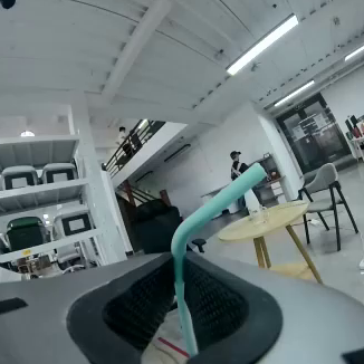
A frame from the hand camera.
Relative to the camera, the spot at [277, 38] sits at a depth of 1639 mm.
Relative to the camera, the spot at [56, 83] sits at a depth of 1712 mm.
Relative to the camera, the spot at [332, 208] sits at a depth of 1313 mm.
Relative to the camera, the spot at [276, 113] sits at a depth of 5131 mm.
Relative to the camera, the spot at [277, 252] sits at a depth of 1910 mm.
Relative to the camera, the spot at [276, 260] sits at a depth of 1749 mm.
